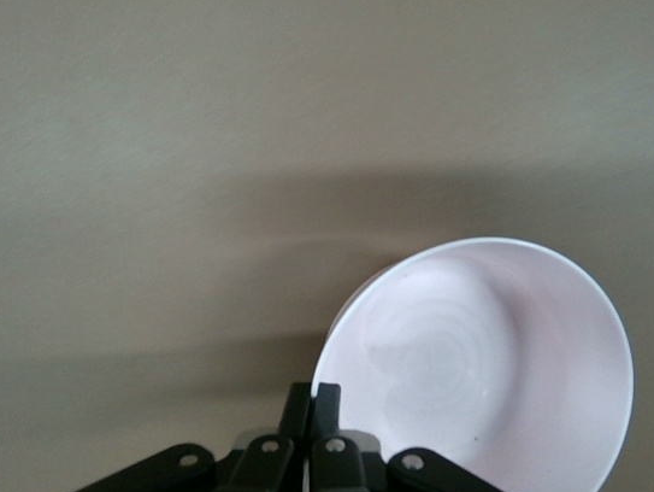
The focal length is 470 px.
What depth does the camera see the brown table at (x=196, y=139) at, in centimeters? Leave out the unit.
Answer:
20.6
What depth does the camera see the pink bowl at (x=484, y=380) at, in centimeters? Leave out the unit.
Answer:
20.0
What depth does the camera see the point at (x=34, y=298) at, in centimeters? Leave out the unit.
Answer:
21.0
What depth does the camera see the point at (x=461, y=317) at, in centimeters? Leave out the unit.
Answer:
19.8
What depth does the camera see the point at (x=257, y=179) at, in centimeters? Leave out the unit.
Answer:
21.0
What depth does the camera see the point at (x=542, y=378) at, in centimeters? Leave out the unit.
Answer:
18.6
